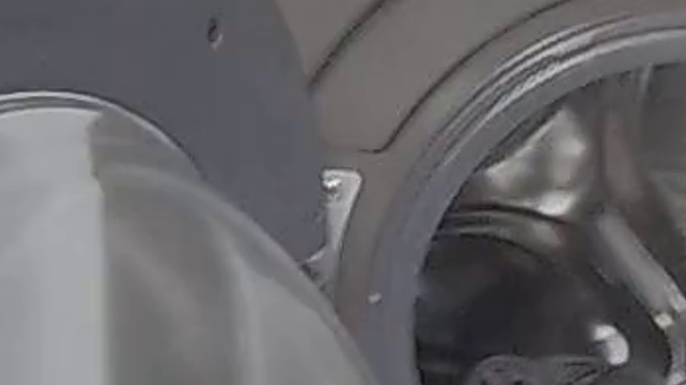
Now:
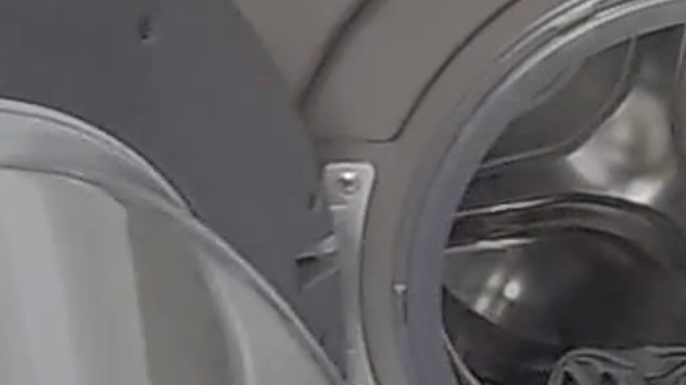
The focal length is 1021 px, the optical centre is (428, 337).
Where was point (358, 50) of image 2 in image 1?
[356, 58]
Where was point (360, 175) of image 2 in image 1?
[346, 184]
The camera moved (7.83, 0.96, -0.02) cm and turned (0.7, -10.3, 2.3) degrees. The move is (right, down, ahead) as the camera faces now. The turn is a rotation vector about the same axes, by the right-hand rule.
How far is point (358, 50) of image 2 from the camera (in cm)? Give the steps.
Same point in image 1: (356, 58)
Lens distortion: too large to triangulate
Estimated depth ≈ 46.1 cm
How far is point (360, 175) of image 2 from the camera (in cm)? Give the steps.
Same point in image 1: (346, 184)
Lens distortion: small
With the camera's turn undone = (346, 184) rotated by (-0.7, 10.3, -2.3) degrees = (524, 196)
Shift in x = 524 - 360 = 164 px
Pixels from centre = 524 - 428 = 96 px
Depth = (focal length × move right - pixels from centre × move ahead) / shift = (1021 × 7.83 - 96 × (-0.02)) / 164 = (7994.43 - (-1.92)) / 164 = 7996.35 / 164 = 48.8 cm
